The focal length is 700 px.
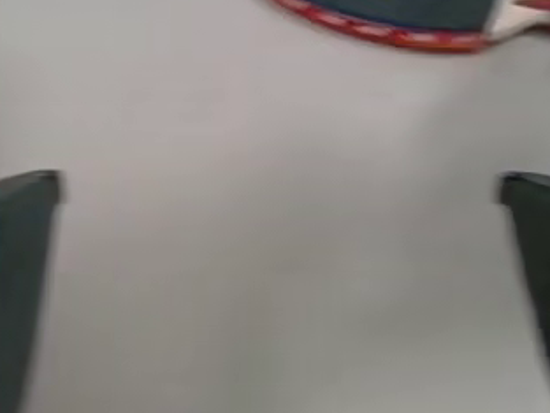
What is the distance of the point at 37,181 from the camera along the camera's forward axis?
0.309 ft

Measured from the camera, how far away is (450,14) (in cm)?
35.7

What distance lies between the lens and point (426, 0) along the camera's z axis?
0.367 metres

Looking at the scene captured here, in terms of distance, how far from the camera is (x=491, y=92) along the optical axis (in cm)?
33.3

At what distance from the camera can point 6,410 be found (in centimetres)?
7.6

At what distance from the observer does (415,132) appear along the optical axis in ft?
0.993

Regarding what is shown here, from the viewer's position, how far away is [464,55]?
35.6cm

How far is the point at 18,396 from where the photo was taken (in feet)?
0.262
